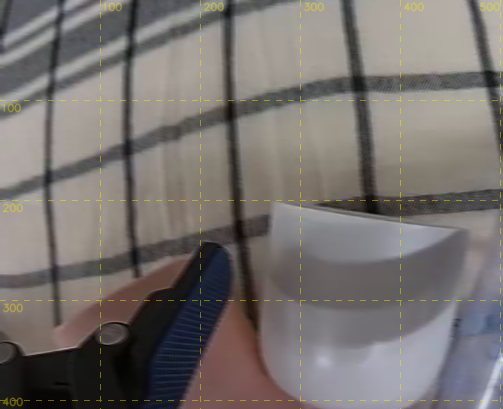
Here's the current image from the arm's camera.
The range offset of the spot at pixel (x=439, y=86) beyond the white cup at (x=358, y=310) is 5.5 cm.
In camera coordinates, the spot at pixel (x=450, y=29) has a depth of 16.3 cm.
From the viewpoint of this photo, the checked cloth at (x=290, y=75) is 18.4 cm away.
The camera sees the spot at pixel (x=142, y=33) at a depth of 21.1 cm.
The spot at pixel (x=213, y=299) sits 10.4 cm from the camera.
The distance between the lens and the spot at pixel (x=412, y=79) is 16.8 cm.
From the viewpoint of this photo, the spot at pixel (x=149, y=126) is 20.4 cm away.
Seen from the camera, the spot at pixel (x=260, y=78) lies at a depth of 18.8 cm.
